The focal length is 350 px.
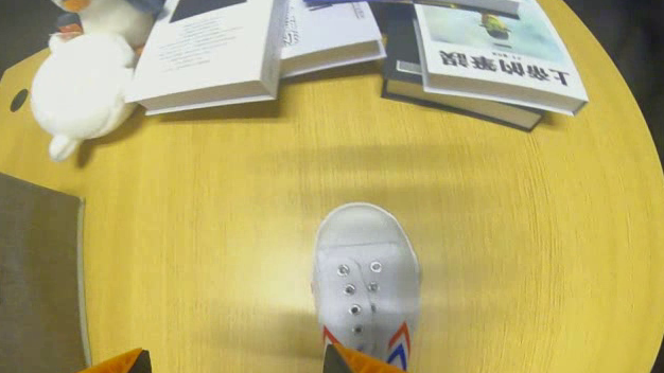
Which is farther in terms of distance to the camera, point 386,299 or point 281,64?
point 281,64

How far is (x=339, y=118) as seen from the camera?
36.6 centimetres

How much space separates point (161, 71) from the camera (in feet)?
1.056

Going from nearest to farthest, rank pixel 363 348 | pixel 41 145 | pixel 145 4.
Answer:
pixel 363 348
pixel 145 4
pixel 41 145

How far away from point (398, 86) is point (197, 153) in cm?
23.3

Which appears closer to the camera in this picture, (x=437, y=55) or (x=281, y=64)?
(x=437, y=55)

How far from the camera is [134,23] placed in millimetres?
359

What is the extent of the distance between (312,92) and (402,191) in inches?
6.24

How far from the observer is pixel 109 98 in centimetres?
32.3

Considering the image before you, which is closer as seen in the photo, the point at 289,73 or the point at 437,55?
the point at 437,55

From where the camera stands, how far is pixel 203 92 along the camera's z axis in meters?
0.308

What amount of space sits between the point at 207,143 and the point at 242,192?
0.083 meters

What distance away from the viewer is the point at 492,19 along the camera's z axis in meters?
0.281

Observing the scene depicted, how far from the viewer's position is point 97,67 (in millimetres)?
313

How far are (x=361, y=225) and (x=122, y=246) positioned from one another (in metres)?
0.274

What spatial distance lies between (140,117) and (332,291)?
1.150ft

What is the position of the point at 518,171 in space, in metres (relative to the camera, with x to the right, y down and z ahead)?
(0.200, -0.023, 0.331)

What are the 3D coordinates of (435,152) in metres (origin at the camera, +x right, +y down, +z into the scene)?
(0.107, -0.041, 0.344)

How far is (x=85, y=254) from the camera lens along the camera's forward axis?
34.4cm

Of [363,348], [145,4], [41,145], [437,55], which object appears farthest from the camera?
[41,145]

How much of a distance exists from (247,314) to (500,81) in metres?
0.343

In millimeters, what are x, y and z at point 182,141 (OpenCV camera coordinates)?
(-171, -64, 378)

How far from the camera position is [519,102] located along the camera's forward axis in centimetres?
29.3
